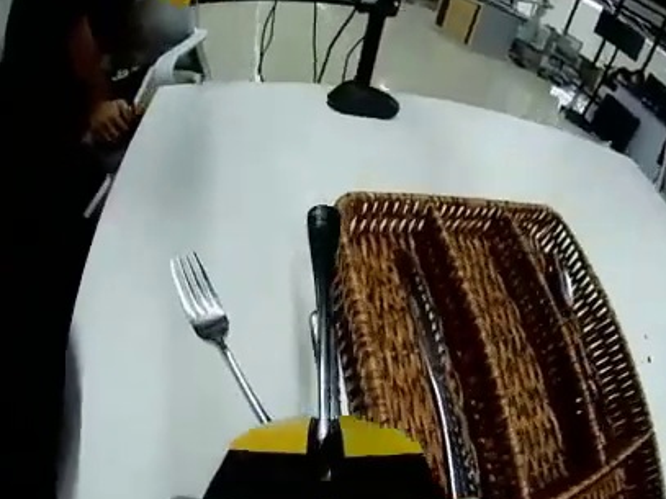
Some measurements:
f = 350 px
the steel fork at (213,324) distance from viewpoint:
234 millimeters
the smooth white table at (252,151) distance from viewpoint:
368 millimeters
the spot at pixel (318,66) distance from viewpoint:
2521 millimeters
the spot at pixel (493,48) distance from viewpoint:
3942 millimeters
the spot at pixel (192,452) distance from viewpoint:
176 millimeters
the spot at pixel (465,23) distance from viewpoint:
3779 millimeters
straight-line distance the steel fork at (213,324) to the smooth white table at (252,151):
211 millimeters
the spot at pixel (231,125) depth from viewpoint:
396 millimeters
